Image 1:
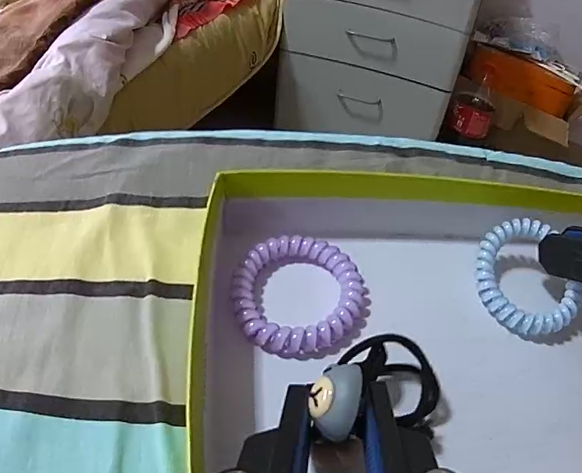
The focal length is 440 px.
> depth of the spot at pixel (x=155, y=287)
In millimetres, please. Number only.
169
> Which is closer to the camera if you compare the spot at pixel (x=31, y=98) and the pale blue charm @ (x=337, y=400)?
pale blue charm @ (x=337, y=400)
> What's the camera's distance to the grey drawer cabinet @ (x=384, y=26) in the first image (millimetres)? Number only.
794
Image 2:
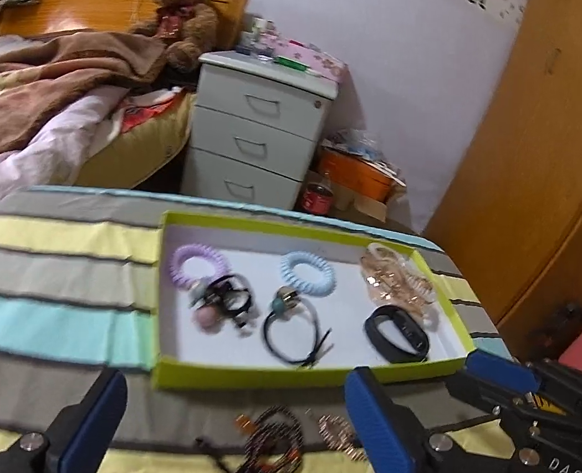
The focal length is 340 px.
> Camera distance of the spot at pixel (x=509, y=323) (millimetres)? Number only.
748
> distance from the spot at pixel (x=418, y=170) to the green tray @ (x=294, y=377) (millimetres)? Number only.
1416
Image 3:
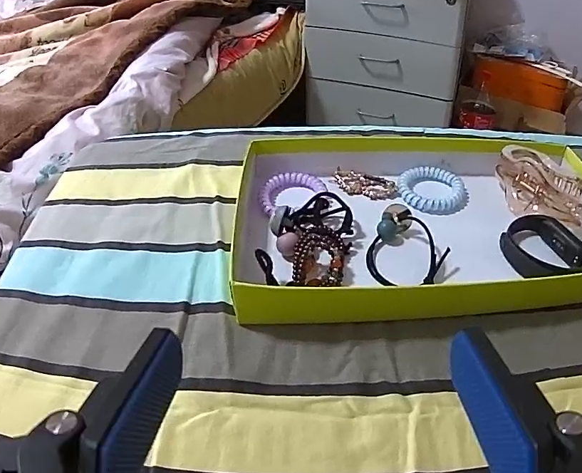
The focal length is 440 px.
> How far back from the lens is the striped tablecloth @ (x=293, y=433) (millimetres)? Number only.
196
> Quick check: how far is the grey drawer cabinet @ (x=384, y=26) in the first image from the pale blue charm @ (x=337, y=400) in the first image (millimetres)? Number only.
851
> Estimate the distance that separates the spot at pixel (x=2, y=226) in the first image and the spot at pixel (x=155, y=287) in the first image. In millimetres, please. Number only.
100
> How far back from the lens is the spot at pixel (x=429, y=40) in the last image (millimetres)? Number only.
905
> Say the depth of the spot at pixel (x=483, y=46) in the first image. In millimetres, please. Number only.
974
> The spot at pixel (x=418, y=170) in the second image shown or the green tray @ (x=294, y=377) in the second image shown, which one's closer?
green tray @ (x=294, y=377) in the second image shown
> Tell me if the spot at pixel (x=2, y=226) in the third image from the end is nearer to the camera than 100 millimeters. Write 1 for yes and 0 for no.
0
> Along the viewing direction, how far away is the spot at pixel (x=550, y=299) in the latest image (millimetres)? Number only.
234
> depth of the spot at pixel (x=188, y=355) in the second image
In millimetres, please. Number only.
210
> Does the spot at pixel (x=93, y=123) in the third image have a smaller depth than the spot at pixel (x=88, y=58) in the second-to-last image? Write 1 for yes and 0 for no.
1
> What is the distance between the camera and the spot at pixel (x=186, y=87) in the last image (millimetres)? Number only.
780
